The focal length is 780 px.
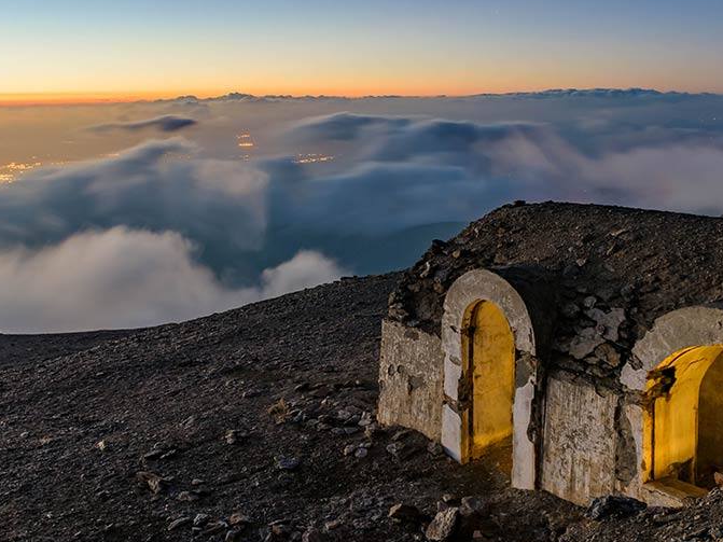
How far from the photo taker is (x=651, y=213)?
11208mm

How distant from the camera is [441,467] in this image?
35.5 feet

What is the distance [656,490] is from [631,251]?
2.96 m

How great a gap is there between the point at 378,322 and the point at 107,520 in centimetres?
1181

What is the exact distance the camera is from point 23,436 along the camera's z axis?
13338 mm

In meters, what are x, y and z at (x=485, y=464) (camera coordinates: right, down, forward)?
(1.64, 2.62, 10.82)

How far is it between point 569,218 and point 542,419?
3238 millimetres

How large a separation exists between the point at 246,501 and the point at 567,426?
413 centimetres

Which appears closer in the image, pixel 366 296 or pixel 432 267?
pixel 432 267

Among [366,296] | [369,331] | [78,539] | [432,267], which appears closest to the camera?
[78,539]

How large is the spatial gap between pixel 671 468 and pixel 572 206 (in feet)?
14.1

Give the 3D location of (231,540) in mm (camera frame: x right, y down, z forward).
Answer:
(-1546, 3175, 9102)

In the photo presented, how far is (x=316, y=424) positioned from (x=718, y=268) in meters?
6.17

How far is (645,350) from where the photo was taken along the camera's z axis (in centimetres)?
872

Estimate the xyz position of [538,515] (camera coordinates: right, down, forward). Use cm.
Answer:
(204, 286, 945)

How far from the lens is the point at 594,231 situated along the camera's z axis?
35.9 feet

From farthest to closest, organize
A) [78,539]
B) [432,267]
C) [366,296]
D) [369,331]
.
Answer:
[366,296], [369,331], [432,267], [78,539]

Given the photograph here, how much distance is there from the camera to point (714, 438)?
11.0 m

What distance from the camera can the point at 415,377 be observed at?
38.0ft

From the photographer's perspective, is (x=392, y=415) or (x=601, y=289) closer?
(x=601, y=289)

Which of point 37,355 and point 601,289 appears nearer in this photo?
point 601,289

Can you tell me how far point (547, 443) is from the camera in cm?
977

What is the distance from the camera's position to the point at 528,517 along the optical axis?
9.43m
